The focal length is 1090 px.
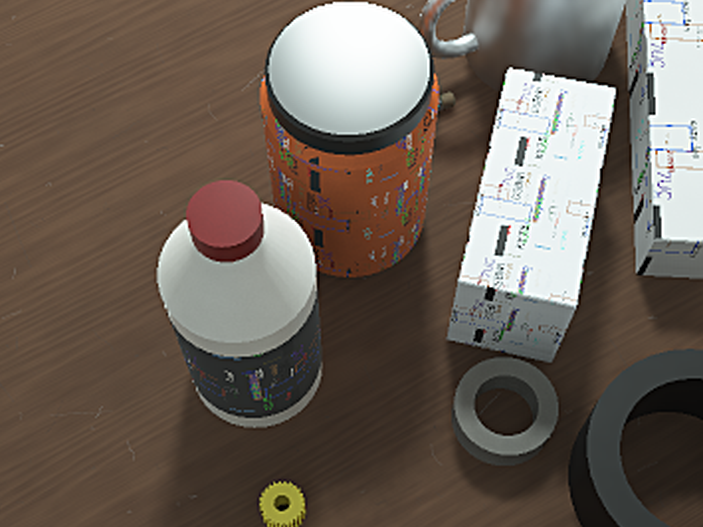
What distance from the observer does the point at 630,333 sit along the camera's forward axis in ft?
1.909

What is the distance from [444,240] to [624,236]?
0.099 meters

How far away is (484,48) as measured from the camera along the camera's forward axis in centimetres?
63.2

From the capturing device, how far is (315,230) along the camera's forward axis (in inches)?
21.73

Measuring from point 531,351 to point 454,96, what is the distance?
169 millimetres

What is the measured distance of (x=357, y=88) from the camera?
1.606 ft

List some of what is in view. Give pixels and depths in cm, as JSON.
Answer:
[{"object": "bottle", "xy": [244, 306], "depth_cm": 45.0}]

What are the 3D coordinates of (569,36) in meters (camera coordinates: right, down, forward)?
(0.116, -0.120, 0.597)

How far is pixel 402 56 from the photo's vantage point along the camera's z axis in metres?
0.497

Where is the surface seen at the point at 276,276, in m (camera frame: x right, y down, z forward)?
(-0.031, 0.005, 0.452)

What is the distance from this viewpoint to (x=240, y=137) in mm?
638

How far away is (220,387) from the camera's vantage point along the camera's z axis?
0.511m

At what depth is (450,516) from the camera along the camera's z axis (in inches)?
21.15

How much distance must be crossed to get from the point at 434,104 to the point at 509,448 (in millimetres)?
170
